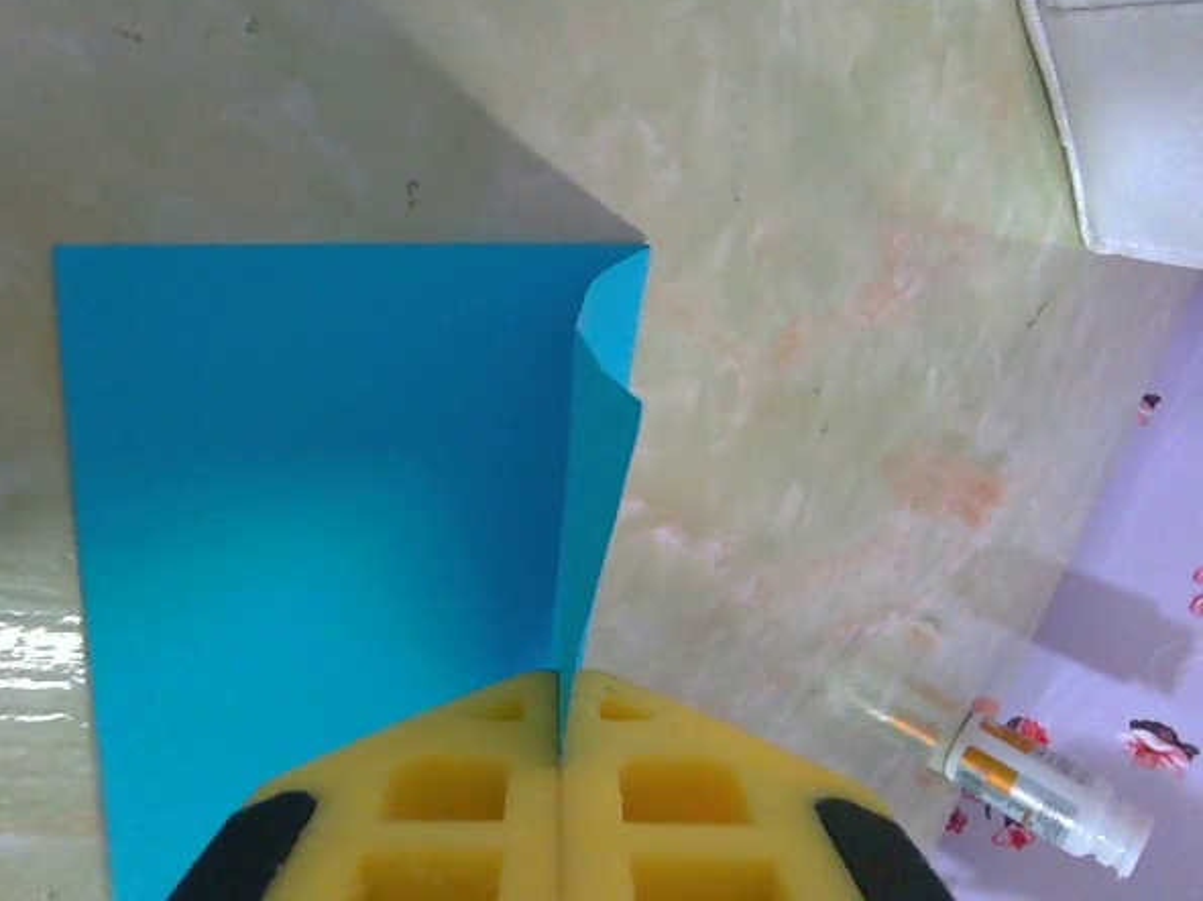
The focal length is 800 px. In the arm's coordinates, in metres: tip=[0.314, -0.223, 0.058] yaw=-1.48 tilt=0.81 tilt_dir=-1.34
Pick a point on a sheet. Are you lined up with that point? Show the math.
Sheet: pixel (308, 515)
Going straight down, the gripper lands at: (369, 531)
Gap right in the picture ≈ -0.008 m
Gap up in the picture ≈ 0.007 m
Picture right, in the arm's axes = (cos(yaw), sin(yaw)) = (cos(-1.48), sin(-1.48)) = (0.091, -0.996)
Picture up, in the arm's axes = (-sin(yaw), cos(yaw)) = (0.996, 0.091)
Move = gap right × picture right + gap up × picture up = -0.008 × (0.091, -0.996) + 0.007 × (0.996, 0.091) = (0.006, 0.009) m
Target = tip + move = (0.314, -0.223) + (0.006, 0.009) = (0.320, -0.214) m
Length of the move = √(0.006² + 0.009²) = 0.011 m
Lined up (within 0.02 m)? 0.011 < 0.02, so yes
